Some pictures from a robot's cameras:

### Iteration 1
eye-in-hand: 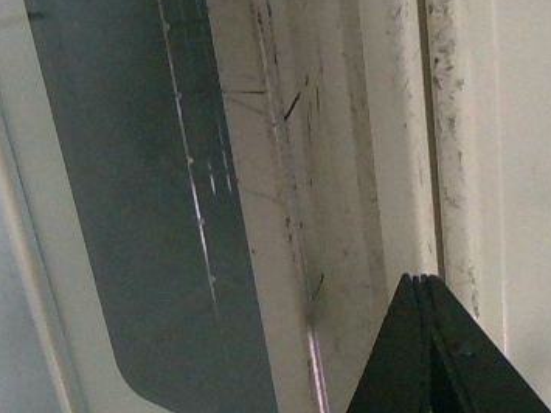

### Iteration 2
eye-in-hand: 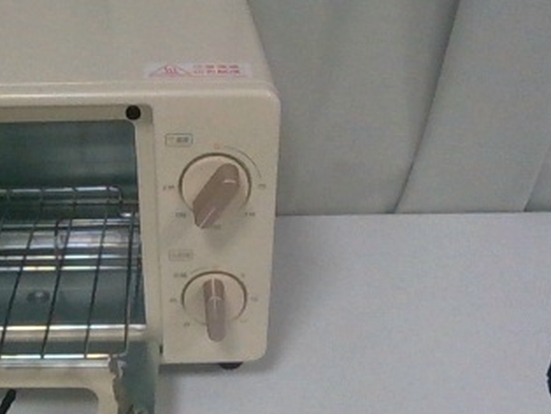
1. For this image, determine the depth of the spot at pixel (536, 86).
53.8 cm.
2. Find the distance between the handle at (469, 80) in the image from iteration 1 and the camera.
9.7 cm.
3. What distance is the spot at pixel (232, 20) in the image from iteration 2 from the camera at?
41.5 cm.
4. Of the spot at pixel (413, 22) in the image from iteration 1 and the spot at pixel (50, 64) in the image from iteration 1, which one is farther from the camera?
The spot at pixel (50, 64) in the image from iteration 1.
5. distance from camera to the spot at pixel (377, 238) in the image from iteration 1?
10.9 cm.
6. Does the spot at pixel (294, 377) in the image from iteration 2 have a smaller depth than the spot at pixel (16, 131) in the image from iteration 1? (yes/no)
No.
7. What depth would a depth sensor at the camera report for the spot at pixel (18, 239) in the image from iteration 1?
22.2 cm.
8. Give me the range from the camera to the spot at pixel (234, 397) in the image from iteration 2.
42.4 cm.
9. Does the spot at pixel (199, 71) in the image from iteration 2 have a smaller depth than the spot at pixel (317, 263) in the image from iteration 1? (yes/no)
No.
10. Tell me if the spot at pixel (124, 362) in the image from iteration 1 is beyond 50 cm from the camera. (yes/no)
No.
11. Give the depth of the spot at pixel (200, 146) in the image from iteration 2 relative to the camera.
32.7 cm.
